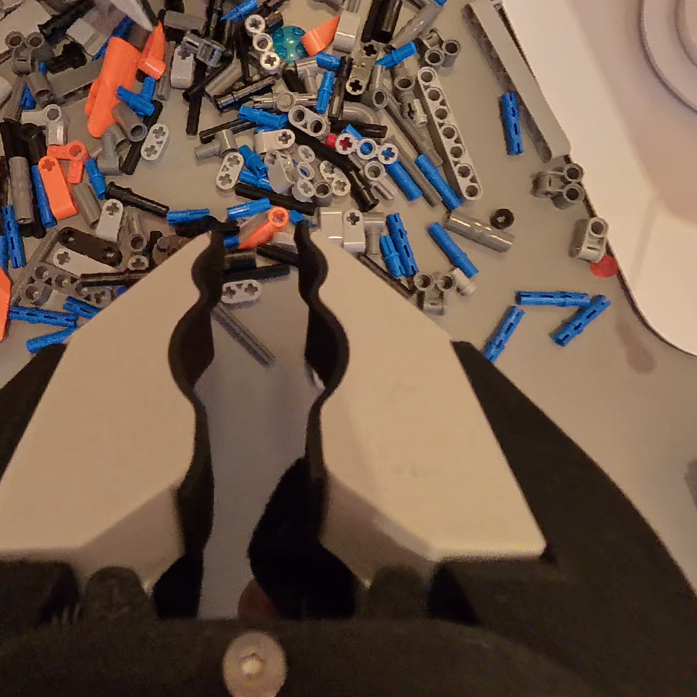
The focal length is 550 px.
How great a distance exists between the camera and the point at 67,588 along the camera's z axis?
60 mm

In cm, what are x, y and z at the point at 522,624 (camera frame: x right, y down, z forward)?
(1.7, 2.8, 6.3)

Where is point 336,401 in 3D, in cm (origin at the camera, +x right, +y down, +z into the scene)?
(-0.3, 0.7, 8.5)

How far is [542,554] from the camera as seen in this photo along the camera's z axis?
0.231 ft

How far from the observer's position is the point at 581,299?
8.24 inches

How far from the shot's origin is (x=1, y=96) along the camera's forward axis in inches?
7.19

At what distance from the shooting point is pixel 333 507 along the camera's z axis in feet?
0.25

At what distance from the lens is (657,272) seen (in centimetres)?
21.6

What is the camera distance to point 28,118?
0.601ft

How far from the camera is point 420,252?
0.21 metres

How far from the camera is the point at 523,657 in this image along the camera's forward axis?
57 mm
